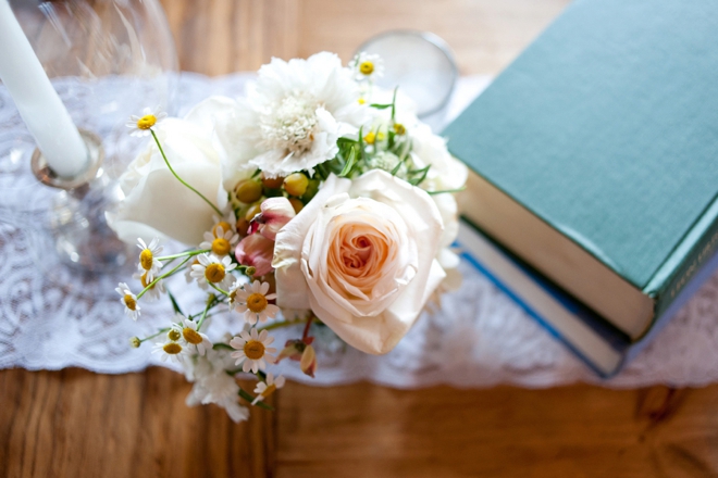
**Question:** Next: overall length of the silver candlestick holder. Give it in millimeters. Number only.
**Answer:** 95

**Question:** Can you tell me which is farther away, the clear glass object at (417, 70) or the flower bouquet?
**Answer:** clear glass object

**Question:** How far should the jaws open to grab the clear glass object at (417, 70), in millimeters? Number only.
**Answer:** 56

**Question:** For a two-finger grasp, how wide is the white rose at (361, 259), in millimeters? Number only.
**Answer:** 77

